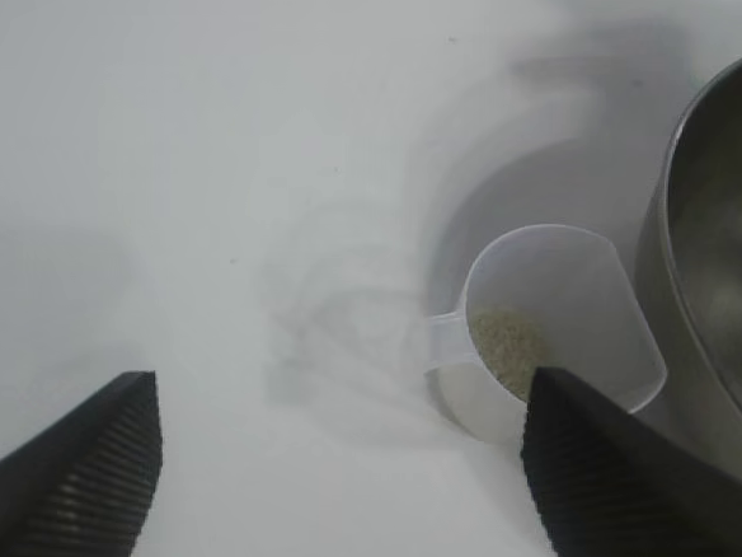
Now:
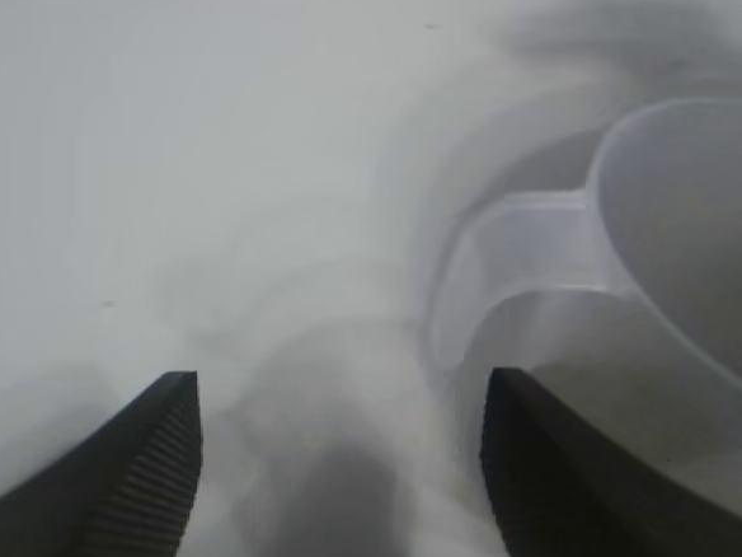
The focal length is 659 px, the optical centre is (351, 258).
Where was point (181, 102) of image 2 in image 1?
[263, 107]
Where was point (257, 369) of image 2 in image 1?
[309, 303]
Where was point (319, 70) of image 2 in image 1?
[360, 80]
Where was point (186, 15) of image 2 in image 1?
[266, 23]
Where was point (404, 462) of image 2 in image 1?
[386, 362]
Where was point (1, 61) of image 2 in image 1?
[142, 67]
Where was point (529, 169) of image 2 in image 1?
[496, 171]
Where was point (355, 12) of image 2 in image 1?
[391, 21]
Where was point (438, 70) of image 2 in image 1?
[446, 81]
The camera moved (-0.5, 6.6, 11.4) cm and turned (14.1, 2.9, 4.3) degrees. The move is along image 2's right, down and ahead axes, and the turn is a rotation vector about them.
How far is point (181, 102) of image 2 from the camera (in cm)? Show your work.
Same point in image 1: (263, 107)
Lens distortion: small
With the camera's turn undone = (263, 107) rotated by (-14.1, -2.9, -4.3) degrees = (226, 279)
Shift in y = 279 − 102 = 177 px
Pixels from centre = 279 − 258 = 21 px
Depth = (focal length × move down − pixels from centre × move ahead) / shift = (659 × 6.6 − 21 × 11.4) / 177 = (4349.4 − 239.4) / 177 = 4110 / 177 = 23.2 cm
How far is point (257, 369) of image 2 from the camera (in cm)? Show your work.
Same point in image 1: (309, 303)
Lens distortion: small
With the camera's turn undone = (309, 303) rotated by (-14.1, -2.9, -4.3) degrees = (282, 477)
Shift in y = 477 − 369 = 108 px
Pixels from centre = 477 − 258 = 219 px
Depth = (focal length × move down − pixels from centre × move ahead) / shift = (659 × 6.6 − 219 × 11.4) / 108 = (4349.4 − 2496.6) / 108 = 1852.8 / 108 = 17.2 cm
